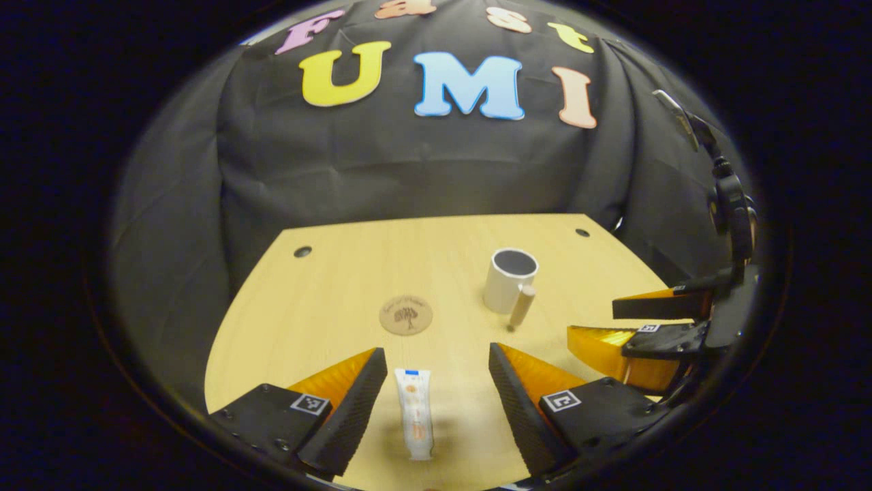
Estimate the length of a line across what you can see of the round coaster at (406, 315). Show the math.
Real size ≈ 10.7 cm
Opposite edges: (379, 315), (432, 315)
Apparent size = 432 − 379 = 53 px
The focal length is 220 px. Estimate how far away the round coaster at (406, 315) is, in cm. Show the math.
Distance from the camera = focal length × real size ÷ apparent size = 220 × 10.7 ÷ 53 = 44.4 cm
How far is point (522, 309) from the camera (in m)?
0.32
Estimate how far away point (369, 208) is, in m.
0.86
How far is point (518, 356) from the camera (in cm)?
11.9
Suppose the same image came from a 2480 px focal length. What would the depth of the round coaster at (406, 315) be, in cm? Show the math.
Distance from the camera = focal length × real size ÷ apparent size = 2480 × 10.7 ÷ 53 = 500.7 cm
